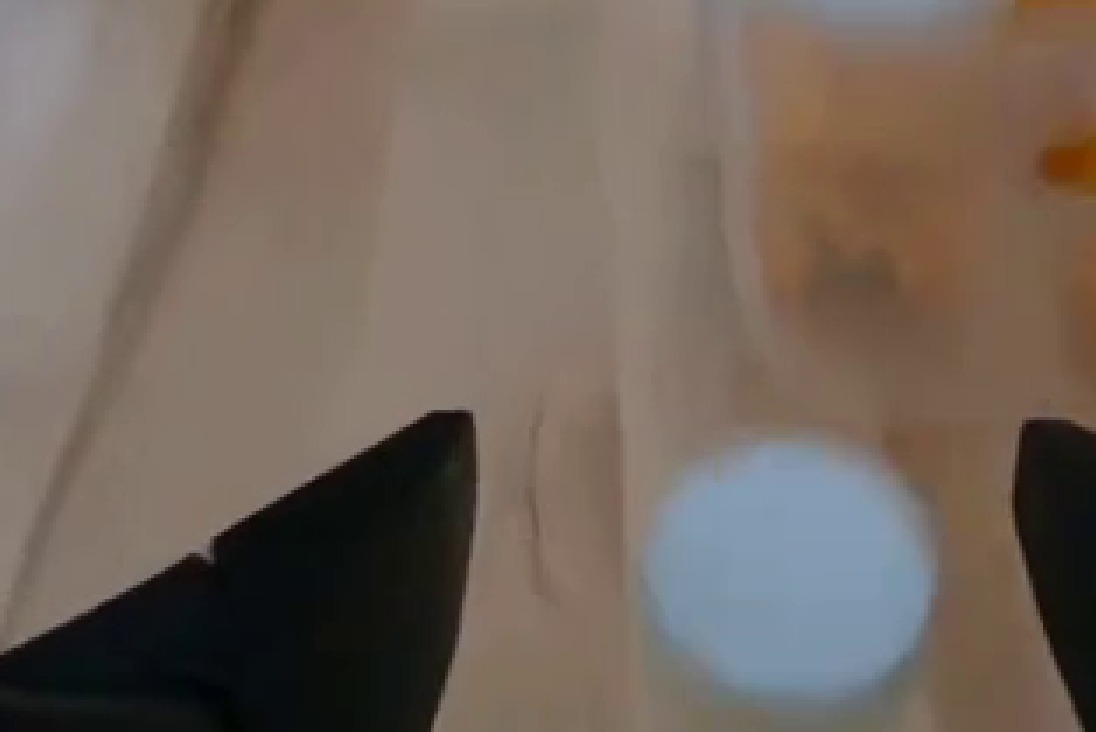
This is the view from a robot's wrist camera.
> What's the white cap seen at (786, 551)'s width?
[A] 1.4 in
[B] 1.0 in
B
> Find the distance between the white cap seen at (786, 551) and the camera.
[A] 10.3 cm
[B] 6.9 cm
A
